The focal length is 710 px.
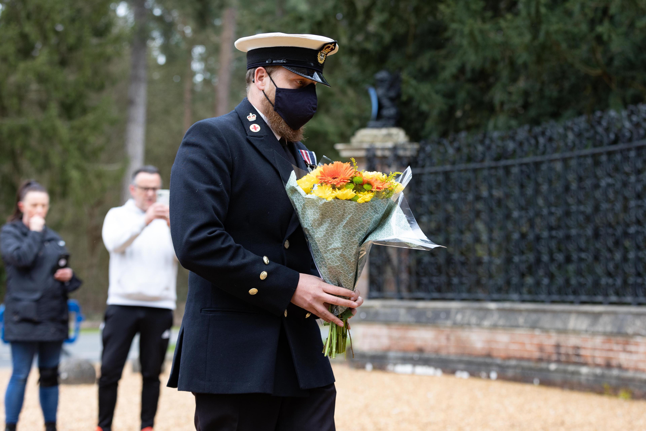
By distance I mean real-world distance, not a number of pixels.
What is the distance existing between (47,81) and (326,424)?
18.1m

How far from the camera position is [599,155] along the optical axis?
7988 mm

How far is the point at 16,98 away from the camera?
59.9ft

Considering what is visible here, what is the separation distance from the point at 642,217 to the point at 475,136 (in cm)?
251

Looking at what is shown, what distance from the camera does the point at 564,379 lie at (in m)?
7.54

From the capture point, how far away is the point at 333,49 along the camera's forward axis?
2900mm

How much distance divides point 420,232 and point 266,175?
2.01ft

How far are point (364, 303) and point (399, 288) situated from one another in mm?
527

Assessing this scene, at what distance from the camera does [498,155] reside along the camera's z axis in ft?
32.3

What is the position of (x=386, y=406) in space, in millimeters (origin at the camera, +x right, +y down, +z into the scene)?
(625, 1895, 7078)

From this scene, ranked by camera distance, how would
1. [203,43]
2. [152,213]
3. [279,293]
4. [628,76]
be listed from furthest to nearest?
[203,43] → [628,76] → [152,213] → [279,293]

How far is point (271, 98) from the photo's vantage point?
9.22 ft

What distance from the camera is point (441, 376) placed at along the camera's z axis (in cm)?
880

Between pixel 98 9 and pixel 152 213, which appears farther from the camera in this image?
pixel 98 9

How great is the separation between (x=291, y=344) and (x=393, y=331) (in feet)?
22.8

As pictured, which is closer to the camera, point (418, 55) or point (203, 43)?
point (418, 55)

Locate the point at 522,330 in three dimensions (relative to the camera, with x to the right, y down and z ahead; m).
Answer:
(2.25, 1.30, 8.05)

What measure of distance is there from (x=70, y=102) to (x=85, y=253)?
9.18 m

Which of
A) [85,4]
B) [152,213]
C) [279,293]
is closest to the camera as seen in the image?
[279,293]

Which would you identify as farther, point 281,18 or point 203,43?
point 203,43

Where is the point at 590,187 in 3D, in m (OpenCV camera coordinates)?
(2.89, -0.30, 7.71)

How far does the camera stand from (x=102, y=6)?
19.2 meters

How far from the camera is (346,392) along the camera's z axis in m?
8.00
